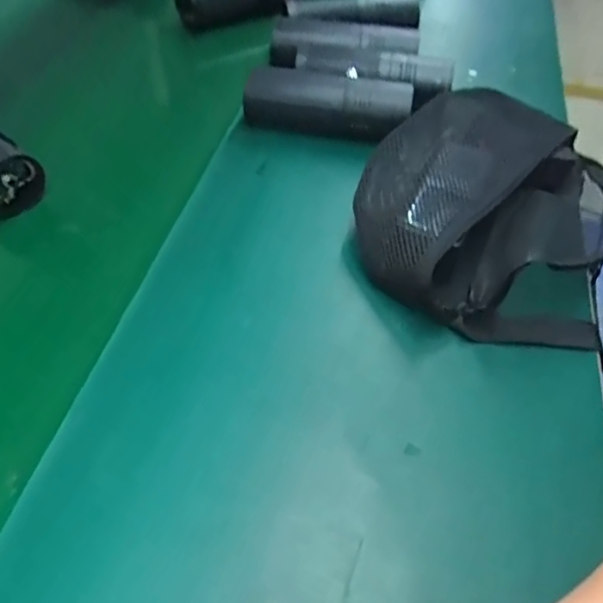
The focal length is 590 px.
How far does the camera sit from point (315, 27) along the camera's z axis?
2.158 ft

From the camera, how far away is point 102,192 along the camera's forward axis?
2.236 feet

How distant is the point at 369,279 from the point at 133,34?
512mm

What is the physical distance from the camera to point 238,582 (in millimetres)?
316

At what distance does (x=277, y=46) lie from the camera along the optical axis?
0.651 m

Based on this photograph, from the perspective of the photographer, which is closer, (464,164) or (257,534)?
(257,534)

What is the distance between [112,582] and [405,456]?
18.4cm

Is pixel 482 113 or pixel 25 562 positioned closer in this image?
pixel 25 562

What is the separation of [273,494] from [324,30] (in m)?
0.515

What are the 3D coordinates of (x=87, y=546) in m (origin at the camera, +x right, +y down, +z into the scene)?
(-0.115, 0.131, 0.314)

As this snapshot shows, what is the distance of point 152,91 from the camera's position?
75.3 centimetres

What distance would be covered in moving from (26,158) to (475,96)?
40.2cm

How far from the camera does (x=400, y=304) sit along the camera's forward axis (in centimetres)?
44.9

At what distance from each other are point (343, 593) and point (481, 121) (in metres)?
0.395

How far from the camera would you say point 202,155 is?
59.1 cm

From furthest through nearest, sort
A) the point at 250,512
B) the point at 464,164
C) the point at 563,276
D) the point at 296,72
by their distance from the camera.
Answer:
1. the point at 296,72
2. the point at 464,164
3. the point at 563,276
4. the point at 250,512

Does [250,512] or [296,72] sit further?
[296,72]

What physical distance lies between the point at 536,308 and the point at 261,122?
0.327 m

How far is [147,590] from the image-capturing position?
0.311 metres

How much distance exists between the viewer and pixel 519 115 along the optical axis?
0.545 meters

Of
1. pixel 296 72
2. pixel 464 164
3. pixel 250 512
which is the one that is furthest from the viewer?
pixel 296 72

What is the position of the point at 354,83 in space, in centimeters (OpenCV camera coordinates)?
(5.1, -21.0, 56.6)

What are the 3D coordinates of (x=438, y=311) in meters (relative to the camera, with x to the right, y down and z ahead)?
(0.103, 0.007, 0.441)
